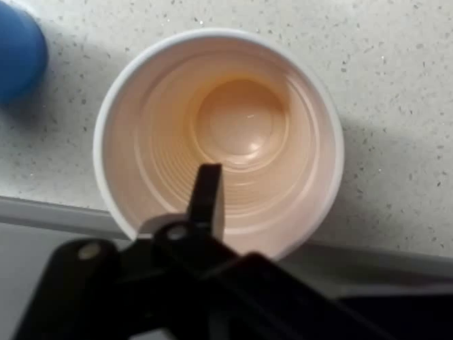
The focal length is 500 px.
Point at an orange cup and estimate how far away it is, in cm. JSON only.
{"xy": [215, 101], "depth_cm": 29.9}
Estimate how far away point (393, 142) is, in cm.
29.9
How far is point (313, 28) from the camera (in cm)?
29.4
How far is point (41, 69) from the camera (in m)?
0.29
